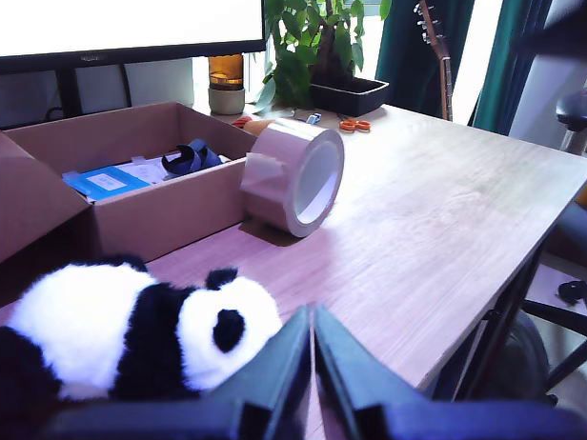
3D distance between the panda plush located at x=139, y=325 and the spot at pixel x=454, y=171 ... 501 millimeters
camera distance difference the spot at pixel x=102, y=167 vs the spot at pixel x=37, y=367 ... 316 millimeters
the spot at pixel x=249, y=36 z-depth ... 676 millimeters
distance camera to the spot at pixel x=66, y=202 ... 305 millimeters
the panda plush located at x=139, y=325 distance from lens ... 213 millimeters
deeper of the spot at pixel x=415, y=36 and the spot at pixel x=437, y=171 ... the spot at pixel x=415, y=36
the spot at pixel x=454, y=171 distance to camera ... 597 millimeters
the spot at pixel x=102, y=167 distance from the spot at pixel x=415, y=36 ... 910 millimeters
